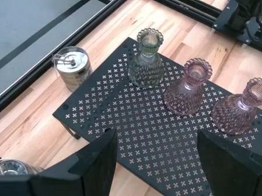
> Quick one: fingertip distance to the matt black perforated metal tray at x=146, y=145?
0.193 m
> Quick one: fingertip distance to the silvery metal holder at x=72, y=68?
0.360 m
